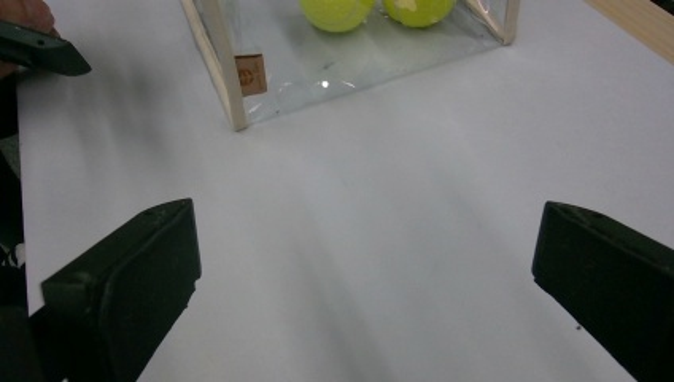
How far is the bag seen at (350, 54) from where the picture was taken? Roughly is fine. 29 centimeters.
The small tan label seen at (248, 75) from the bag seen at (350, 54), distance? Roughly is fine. 11 centimeters.
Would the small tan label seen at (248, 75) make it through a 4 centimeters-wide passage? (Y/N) Y.
